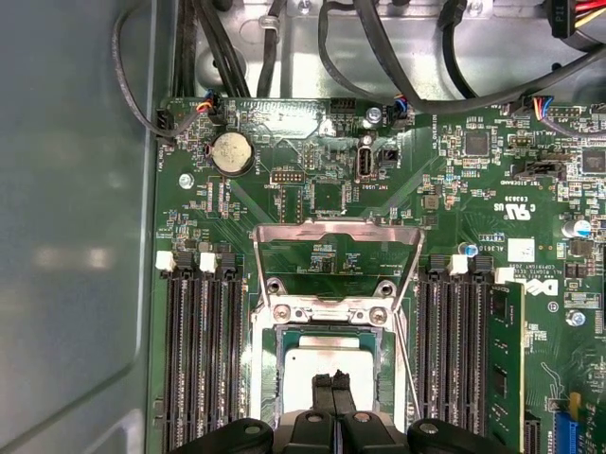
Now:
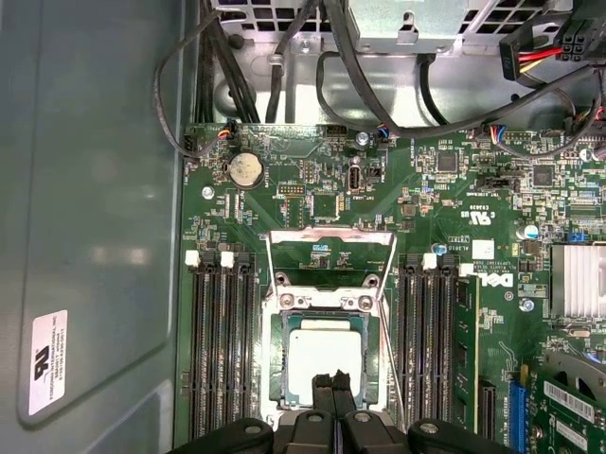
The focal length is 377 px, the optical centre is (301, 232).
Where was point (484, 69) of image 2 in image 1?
[519, 33]
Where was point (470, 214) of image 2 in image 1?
[505, 207]
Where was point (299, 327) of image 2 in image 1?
[297, 346]
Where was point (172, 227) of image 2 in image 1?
[142, 223]
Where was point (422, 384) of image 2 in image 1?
[448, 415]
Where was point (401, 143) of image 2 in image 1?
[421, 120]
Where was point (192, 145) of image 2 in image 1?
[167, 122]
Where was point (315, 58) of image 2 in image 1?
[316, 20]
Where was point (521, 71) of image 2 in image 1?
[576, 25]
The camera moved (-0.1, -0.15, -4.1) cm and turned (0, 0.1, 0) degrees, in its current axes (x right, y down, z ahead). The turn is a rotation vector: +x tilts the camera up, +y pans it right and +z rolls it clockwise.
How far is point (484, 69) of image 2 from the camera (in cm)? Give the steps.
Match in image 1: (519, 33)
Lens distortion: small
With the camera's turn undone = (519, 33) rotated by (0, -0.1, 0) degrees = (518, 33)
Disparity in y = 33 − 69 = -36 px
Pixels from centre = 33 − 232 = -199 px
Depth = (focal length × move down − pixels from centre × move ahead) / disparity = (377 × (-0.15) − (-199) × (-4.1)) / (-36) = (-56.55 − 815.9) / (-36) = -872.45 / (-36) = 24.2 cm
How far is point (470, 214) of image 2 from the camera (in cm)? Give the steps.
Match in image 1: (505, 207)
Lens distortion: small
With the camera's turn undone = (505, 207) rotated by (0, -0.1, 0) degrees = (504, 207)
Disparity in x = 504 − 470 = 34 px
Pixels from centre = 504 − 301 = 203 px
Depth = (focal length × move right − pixels from centre × move ahead) / disparity = (377 × (-0.1) − 203 × (-4.1)) / 34 = (-37.7 − (-832.3)) / 34 = 794.6 / 34 = 23.4 cm
